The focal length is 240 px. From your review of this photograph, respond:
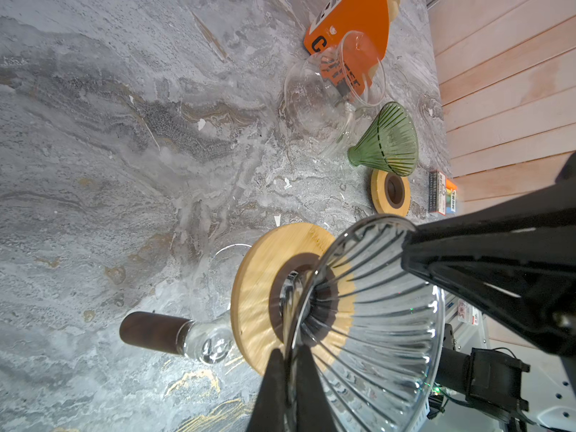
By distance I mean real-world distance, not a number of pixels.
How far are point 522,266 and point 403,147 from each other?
0.300 meters

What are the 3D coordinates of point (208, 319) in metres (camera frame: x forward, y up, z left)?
(0.244, -0.098, 0.080)

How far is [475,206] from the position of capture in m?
0.645

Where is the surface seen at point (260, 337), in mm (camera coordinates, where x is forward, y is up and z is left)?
(141, -67, 16)

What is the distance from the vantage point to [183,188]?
9.56 inches

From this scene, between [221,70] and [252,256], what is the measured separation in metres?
0.227

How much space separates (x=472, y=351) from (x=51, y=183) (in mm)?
588

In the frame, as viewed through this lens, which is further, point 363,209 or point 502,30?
point 502,30

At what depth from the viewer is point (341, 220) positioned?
0.367 metres

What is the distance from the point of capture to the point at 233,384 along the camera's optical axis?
0.251 m

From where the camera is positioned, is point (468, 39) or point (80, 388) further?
point (468, 39)

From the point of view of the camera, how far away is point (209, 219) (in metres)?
0.254

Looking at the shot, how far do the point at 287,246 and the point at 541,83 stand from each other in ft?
2.353

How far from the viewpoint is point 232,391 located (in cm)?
25.0

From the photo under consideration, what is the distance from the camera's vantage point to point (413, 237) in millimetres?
132

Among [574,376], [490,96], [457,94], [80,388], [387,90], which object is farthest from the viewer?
[457,94]

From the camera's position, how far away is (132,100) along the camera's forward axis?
0.225m
